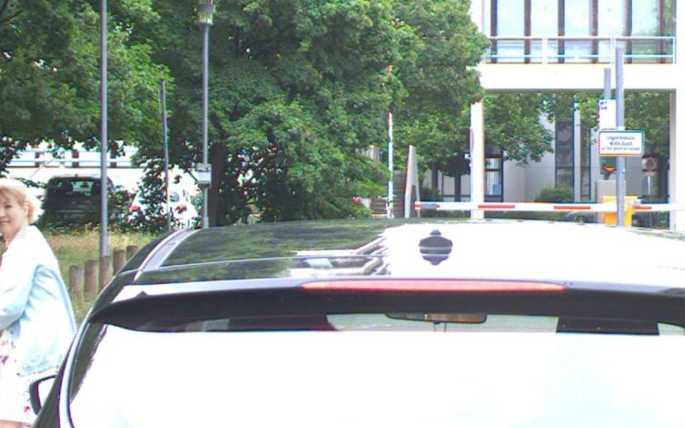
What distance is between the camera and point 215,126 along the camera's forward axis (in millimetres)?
57144

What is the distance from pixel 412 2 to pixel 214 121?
492 cm

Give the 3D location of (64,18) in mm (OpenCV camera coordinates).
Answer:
(-4532, -3169, 46942)

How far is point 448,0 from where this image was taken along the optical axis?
210ft

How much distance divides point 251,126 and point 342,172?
2.01 metres

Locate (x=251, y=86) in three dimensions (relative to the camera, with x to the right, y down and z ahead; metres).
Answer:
(-1.82, -2.53, 56.99)

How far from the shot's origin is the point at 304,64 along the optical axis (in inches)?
2248

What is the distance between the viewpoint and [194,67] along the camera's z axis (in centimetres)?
5754

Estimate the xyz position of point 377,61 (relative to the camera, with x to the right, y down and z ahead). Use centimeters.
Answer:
(73, -311, 5861)

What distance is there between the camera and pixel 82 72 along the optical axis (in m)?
49.5

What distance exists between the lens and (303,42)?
189 feet

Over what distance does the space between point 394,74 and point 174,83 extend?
1052 centimetres

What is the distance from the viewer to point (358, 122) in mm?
57318

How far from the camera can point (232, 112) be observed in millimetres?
57026

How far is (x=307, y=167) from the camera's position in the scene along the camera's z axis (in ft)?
197
